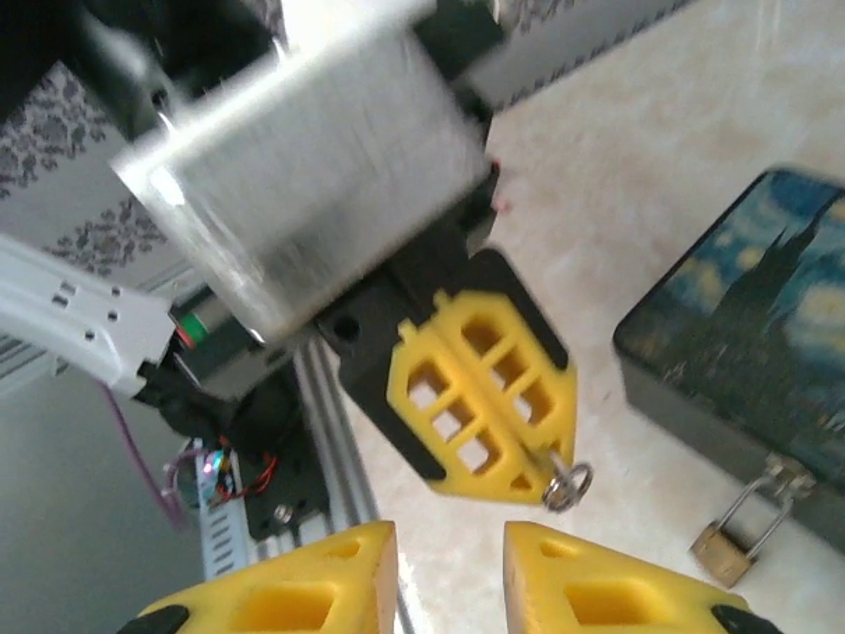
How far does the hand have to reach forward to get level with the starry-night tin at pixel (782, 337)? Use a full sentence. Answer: Depth-wise, along the approach, the starry-night tin at pixel (782, 337) lies in front of the fingers by 206 mm.
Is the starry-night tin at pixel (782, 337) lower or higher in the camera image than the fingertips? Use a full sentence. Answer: In the camera image, the starry-night tin at pixel (782, 337) appears higher than the fingertips.
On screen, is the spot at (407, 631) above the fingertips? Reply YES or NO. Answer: NO.
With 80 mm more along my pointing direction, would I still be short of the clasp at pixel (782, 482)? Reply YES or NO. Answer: YES
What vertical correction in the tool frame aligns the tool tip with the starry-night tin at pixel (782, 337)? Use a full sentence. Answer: The gripper's vertical error to the starry-night tin at pixel (782, 337), expressed in its own frame, is 58 mm down.
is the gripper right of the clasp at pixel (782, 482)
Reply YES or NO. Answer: NO
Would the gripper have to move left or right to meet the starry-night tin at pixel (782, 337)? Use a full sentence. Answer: For alignment with the starry-night tin at pixel (782, 337), the direction of travel is right.
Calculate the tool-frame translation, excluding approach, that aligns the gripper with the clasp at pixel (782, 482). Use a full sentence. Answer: Aligning the claw with the clasp at pixel (782, 482) in the gripper frame takes 177 mm right and 119 mm down.
